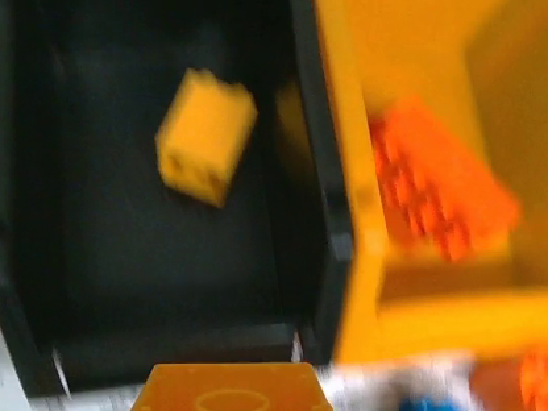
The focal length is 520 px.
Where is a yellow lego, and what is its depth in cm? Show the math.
Position in the image: (207, 128)
Endpoints: (181, 192), (222, 83)
Size in pixels = sqrt((222 - 181)^2 + (192 - 83)^2) = 116 px
True size: about 5.2 cm
Depth = focal length * true size / size in pixels = 520 * 5.2 / 116 = 23.3 cm
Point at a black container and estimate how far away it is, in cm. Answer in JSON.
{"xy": [116, 274], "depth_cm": 23.7}
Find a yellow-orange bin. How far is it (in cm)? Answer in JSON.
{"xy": [505, 44], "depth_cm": 25.2}
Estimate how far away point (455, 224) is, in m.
0.209
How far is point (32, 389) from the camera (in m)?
0.190
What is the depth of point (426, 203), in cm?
21.2
